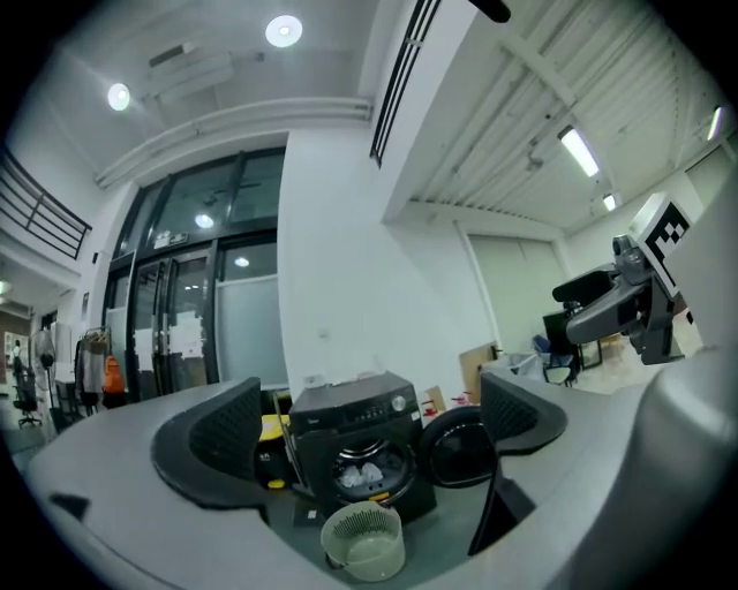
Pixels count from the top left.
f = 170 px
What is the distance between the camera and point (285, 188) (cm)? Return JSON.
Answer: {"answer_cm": 178}
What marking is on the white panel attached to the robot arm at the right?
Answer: A black-and-white square marker pattern
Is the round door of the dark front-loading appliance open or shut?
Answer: Open
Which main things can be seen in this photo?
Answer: A washing machine, a pale basket, gripper jaws, a robot arm, glass doors, hanging clothes, an orange bag and ceiling lights.
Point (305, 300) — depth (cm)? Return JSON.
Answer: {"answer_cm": 152}
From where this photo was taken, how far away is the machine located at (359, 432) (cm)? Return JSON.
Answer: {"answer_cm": 63}
